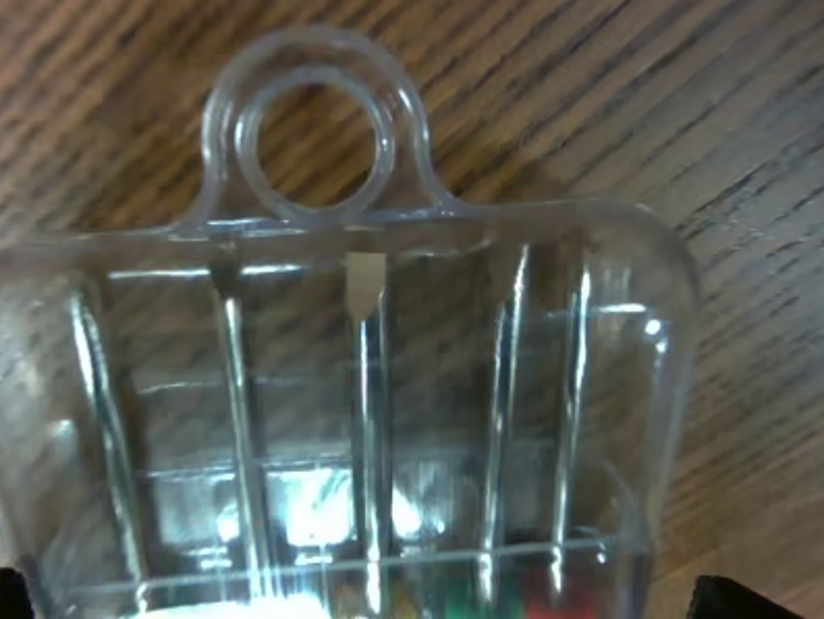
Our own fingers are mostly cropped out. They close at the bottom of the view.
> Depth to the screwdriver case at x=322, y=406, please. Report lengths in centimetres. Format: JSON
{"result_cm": 8.7}
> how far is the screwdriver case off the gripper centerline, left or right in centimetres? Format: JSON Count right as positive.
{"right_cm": -0.5}
